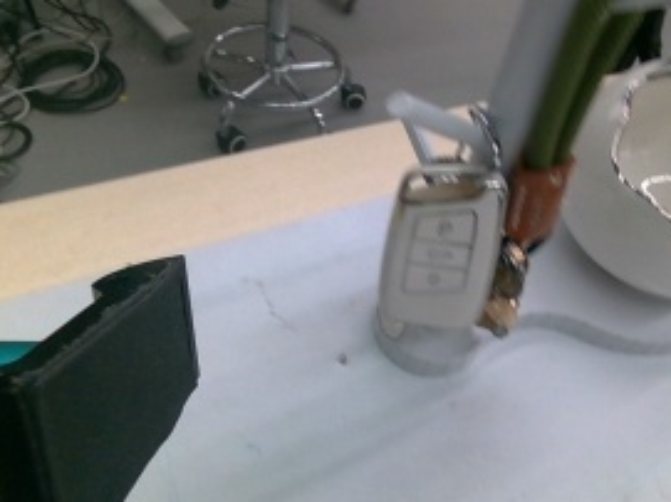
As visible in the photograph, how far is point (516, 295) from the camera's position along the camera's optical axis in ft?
0.750

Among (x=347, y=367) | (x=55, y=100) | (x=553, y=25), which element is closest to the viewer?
(x=553, y=25)

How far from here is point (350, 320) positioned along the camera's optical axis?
286 mm

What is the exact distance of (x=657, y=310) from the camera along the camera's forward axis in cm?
28.9

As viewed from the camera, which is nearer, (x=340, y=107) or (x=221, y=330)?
(x=221, y=330)

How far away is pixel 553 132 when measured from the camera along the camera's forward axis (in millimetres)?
157

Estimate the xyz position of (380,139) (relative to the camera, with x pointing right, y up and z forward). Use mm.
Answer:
(34, 84, 402)

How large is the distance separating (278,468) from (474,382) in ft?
0.342

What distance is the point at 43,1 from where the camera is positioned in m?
1.498

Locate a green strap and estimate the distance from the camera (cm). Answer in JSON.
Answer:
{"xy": [588, 65], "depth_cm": 14.1}

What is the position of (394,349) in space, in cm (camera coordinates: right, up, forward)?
(3.0, -4.9, 26.8)

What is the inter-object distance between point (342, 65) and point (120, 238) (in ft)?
3.613

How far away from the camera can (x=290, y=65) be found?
1.264 metres

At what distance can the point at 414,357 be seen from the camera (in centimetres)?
26.3

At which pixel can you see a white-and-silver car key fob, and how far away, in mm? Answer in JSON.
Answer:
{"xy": [441, 253], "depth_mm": 187}

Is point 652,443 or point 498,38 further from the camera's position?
point 498,38

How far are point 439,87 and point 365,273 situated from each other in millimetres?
1316

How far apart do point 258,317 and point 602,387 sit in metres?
0.186

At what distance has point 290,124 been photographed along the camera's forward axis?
4.306 ft
